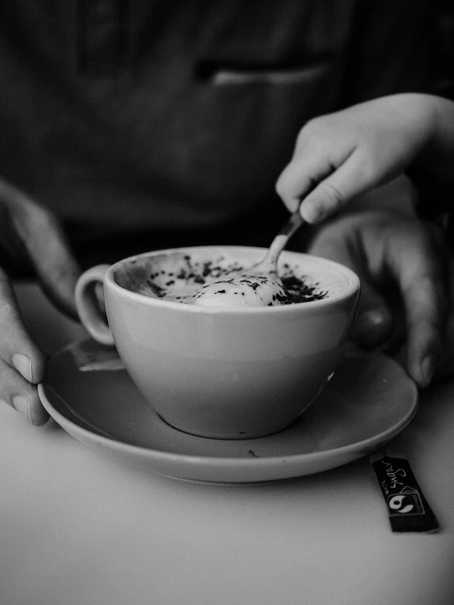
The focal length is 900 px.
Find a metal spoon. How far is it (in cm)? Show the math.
Pixel: (279, 245)
Endpoints: (261, 273), (299, 212)
Size in pixels = sqrt((299 - 261)^2 + (273 - 212)^2) = 72 px
Real size ≈ 3.4 cm
Distance = focal length * real size / size in pixels = 900 * 3.4 / 72 = 42.5 cm
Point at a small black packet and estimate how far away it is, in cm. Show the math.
Pixel: (402, 494)
Endpoints: (380, 451), (423, 533)
Size in pixels = sqrt((423 - 380)^2 + (533 - 451)^2) = 93 px
Real size ≈ 3.4 cm
Distance = focal length * real size / size in pixels = 900 * 3.4 / 93 = 32.9 cm
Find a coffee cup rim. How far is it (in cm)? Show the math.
Pixel: (234, 311)
Endpoints: (104, 282), (360, 286)
Size in pixels = sqrt((360 - 104)^2 + (286 - 282)^2) = 256 px
Real size ≈ 9.9 cm
Distance = focal length * real size / size in pixels = 900 * 9.9 / 256 = 34.8 cm
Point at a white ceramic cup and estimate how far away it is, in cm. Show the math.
Pixel: (223, 342)
Endpoints: (83, 322), (341, 354)
Size in pixels = sqrt((341 - 83)^2 + (354 - 322)^2) = 260 px
Real size ≈ 10.2 cm
Distance = focal length * real size / size in pixels = 900 * 10.2 / 260 = 35.3 cm
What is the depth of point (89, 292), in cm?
43.4
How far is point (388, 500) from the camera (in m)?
0.333
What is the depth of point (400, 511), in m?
0.328
